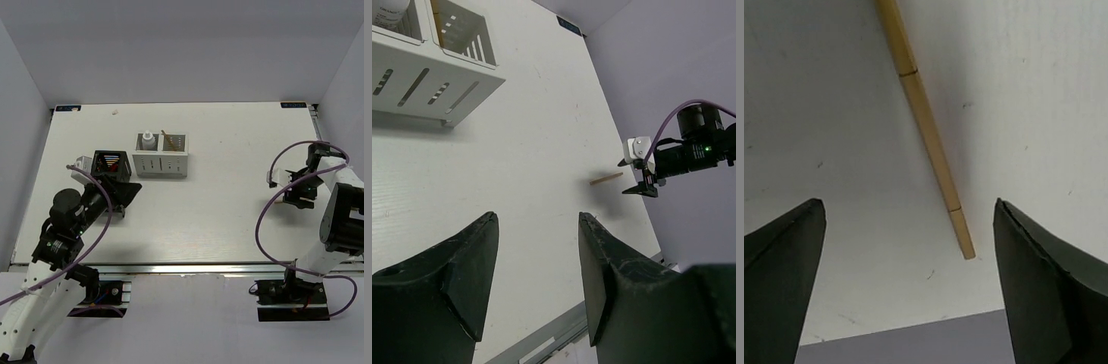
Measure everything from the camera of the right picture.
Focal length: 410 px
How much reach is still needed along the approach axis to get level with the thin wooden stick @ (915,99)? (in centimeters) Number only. 3.4
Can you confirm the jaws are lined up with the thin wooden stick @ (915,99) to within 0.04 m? Yep.
